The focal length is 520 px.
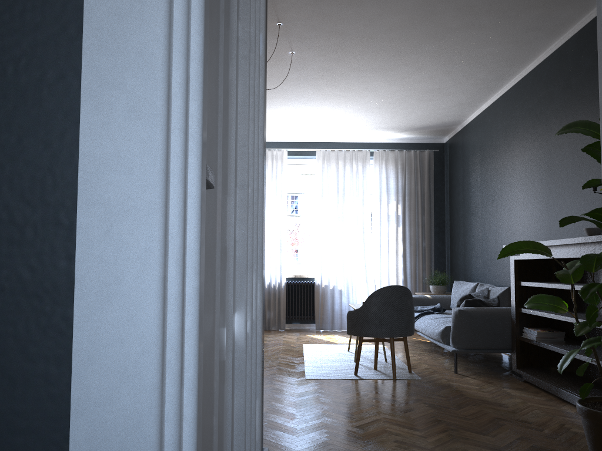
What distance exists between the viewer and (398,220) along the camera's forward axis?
7.98 m

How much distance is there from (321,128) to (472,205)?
7.90 feet

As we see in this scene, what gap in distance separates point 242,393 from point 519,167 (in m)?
4.92

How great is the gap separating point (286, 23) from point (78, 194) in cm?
426

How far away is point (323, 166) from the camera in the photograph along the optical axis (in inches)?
316

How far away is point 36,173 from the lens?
0.50 metres

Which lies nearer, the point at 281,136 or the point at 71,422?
the point at 71,422

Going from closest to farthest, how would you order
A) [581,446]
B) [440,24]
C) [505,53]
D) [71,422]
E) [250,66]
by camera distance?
1. [71,422]
2. [250,66]
3. [581,446]
4. [440,24]
5. [505,53]

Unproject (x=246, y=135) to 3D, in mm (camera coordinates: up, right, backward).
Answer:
(269, -149, -1424)

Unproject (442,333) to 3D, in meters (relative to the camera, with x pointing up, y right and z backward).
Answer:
(-0.96, 1.37, -5.02)

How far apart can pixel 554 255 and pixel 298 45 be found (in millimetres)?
2844

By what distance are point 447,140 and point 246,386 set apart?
7393 mm

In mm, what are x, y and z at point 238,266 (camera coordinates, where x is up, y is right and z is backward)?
(-89, -167, -1401)

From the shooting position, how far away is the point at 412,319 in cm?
467

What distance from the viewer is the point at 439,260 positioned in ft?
26.8

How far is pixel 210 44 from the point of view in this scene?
1134mm

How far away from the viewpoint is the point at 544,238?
493 cm

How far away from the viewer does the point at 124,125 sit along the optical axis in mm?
472

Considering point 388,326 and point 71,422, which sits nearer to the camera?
point 71,422

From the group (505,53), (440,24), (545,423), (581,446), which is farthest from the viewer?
(505,53)

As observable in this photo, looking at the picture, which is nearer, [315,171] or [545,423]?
[545,423]

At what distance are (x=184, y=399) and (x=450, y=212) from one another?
7.90 metres

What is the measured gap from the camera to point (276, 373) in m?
4.72
